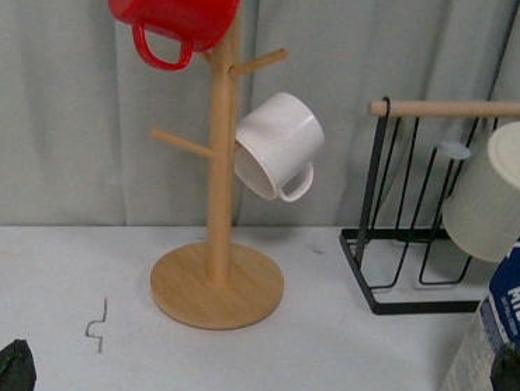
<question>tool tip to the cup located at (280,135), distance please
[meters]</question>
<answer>My estimate: 0.377 meters.</answer>
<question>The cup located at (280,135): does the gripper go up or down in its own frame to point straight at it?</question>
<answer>Move down.</answer>
